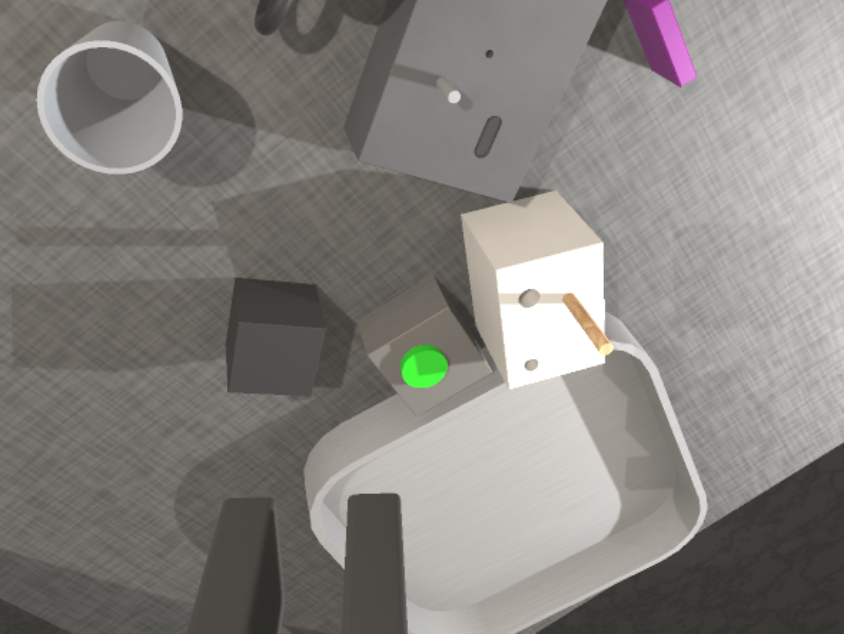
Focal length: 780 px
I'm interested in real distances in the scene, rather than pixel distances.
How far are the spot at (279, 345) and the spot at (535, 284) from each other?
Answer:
16.4 centimetres
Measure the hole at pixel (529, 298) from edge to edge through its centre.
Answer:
1.4 centimetres
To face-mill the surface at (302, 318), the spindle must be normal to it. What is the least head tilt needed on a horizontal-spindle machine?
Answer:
0 deg
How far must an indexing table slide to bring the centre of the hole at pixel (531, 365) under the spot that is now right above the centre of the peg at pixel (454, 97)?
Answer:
19.6 centimetres
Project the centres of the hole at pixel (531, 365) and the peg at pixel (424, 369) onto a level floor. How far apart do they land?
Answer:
6.7 centimetres
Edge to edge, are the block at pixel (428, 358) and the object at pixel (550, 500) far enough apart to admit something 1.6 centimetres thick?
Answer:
nope
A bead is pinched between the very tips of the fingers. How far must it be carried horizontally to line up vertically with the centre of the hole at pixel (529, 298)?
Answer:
23.9 centimetres
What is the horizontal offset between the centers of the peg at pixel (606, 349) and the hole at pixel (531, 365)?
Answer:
5.4 centimetres
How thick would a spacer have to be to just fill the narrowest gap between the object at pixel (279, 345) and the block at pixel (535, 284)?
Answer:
10.7 centimetres
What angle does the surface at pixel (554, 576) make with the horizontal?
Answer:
90 deg
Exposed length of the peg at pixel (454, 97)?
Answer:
2.4 centimetres
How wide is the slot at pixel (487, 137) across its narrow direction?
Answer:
1.0 centimetres
